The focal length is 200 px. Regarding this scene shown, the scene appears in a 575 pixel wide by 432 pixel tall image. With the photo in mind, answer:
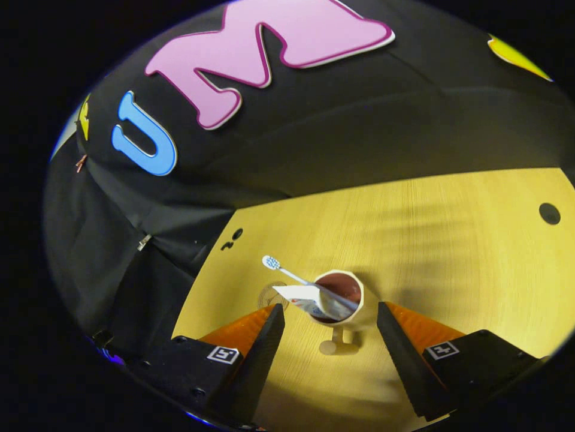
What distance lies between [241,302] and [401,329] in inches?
16.47

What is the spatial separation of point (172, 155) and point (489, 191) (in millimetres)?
725

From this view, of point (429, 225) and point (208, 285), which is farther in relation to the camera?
point (208, 285)

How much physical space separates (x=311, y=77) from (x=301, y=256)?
377 mm

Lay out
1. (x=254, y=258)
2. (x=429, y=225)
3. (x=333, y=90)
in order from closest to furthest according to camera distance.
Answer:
1. (x=333, y=90)
2. (x=429, y=225)
3. (x=254, y=258)

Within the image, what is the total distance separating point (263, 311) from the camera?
4.95 inches

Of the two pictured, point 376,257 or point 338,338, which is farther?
point 376,257

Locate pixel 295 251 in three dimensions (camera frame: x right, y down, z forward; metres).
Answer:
(0.017, 0.090, 0.432)

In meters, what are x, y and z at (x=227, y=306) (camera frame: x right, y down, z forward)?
(-0.171, 0.264, 0.440)

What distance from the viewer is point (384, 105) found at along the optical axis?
8.09 inches

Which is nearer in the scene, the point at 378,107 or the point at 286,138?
the point at 378,107

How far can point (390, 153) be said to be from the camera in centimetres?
29.1

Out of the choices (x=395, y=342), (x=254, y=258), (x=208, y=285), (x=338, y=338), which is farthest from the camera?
(x=208, y=285)

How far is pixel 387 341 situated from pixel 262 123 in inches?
14.40

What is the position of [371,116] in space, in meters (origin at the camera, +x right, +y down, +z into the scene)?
(0.116, -0.171, 0.231)

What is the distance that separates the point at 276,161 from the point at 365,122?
213 millimetres

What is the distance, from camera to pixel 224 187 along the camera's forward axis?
57.6cm

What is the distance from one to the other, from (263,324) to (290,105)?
12.09 inches

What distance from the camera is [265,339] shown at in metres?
0.089

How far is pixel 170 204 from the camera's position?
2.482ft

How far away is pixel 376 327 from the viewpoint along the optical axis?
20.9 centimetres

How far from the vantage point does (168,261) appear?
894 millimetres

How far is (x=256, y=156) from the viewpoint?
39.8 cm
